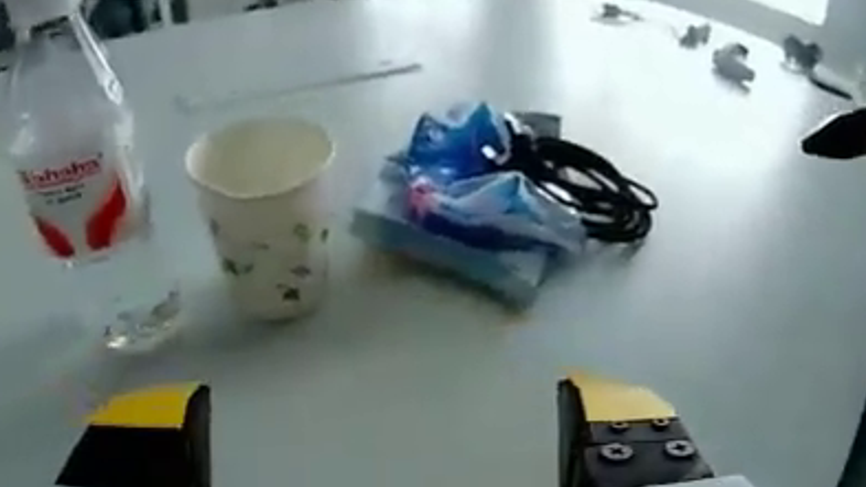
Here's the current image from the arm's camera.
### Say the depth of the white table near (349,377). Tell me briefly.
It's 0.195m away.

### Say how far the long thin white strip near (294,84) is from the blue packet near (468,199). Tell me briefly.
Around 0.341m, point to point.

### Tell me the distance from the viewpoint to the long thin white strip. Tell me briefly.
Approximately 0.526m.

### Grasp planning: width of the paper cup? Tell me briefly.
About 0.051m across.

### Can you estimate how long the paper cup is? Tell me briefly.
0.099m or so.

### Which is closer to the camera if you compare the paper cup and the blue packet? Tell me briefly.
It's the paper cup.

